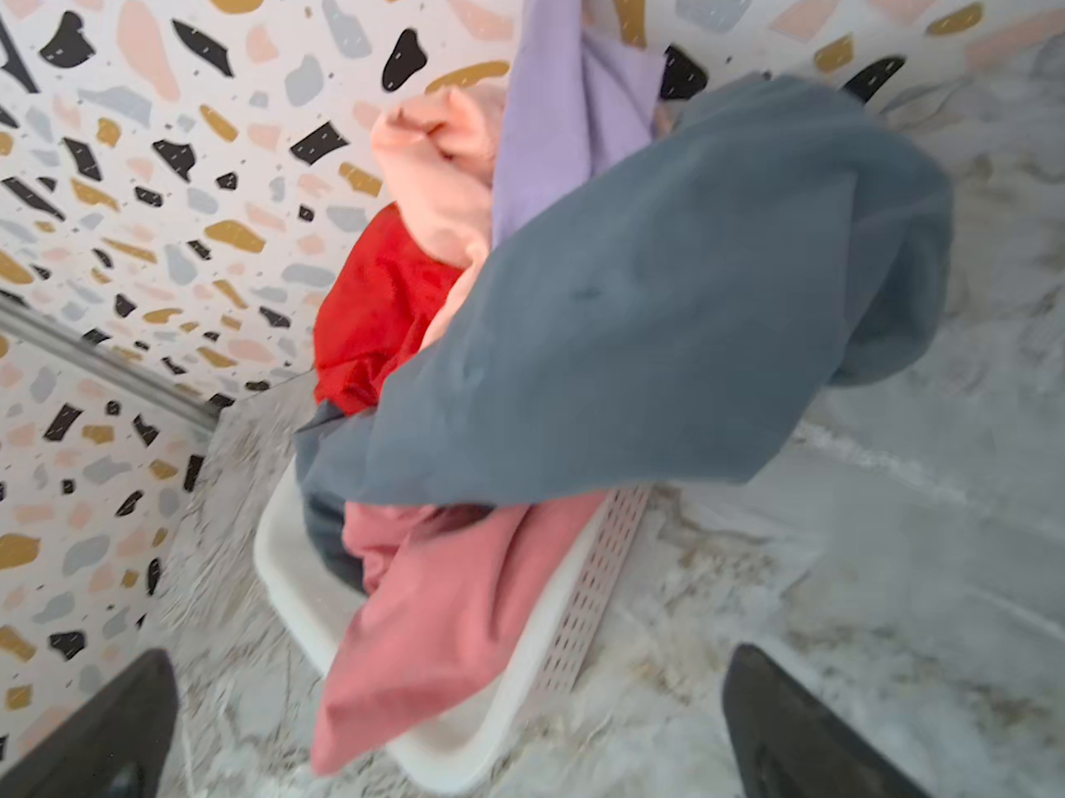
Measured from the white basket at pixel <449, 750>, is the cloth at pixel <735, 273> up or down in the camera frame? Up
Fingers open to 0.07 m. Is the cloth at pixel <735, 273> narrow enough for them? Nope
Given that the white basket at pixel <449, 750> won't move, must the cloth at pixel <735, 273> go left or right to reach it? Left
